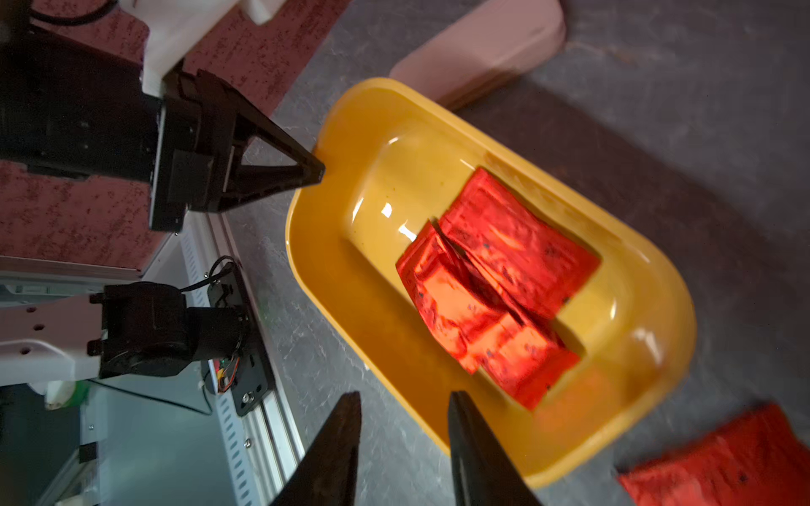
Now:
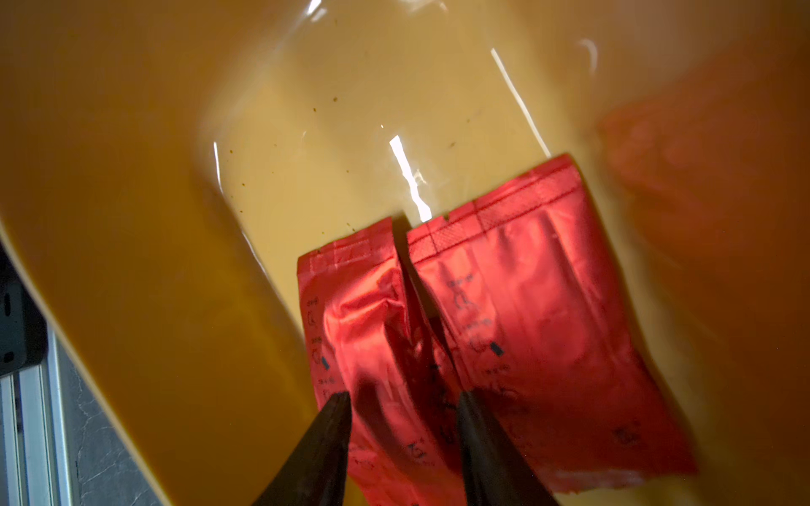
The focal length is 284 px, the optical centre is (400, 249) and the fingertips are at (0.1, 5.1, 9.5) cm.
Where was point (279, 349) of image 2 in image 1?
[387, 307]
